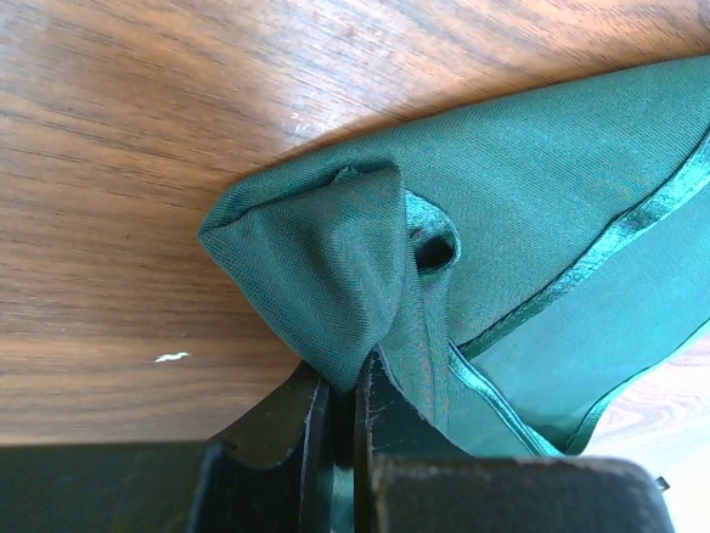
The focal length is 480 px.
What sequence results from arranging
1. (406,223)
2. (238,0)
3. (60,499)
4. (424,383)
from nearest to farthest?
(60,499) < (238,0) < (406,223) < (424,383)

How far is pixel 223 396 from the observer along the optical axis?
0.514ft

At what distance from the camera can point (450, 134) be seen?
0.369ft

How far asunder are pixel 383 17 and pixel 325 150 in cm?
3.0

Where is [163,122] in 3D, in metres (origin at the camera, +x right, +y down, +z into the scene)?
(-0.037, -0.028, 0.094)

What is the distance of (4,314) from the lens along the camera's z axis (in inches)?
4.32

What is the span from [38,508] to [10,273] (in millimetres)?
91

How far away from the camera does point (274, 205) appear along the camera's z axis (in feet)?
0.353

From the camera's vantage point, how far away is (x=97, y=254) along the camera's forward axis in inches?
4.24

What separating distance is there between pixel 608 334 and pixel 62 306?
22.6 cm

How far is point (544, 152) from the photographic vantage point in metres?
0.126

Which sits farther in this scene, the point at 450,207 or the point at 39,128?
the point at 450,207

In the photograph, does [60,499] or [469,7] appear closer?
[60,499]

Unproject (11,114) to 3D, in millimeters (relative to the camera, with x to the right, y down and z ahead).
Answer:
(-60, -26, 85)

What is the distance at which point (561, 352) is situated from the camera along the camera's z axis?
0.221 meters

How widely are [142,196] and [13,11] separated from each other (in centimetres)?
3.7

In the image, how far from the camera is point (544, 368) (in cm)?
22.7

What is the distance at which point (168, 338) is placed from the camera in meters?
0.132

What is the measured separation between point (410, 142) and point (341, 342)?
0.050 m

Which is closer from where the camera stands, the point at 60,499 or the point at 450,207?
the point at 60,499

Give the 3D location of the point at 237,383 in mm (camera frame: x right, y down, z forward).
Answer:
(-38, 38, 155)

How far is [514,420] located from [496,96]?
7.56 inches

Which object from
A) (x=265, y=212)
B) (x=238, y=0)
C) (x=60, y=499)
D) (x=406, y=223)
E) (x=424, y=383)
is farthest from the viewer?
(x=424, y=383)
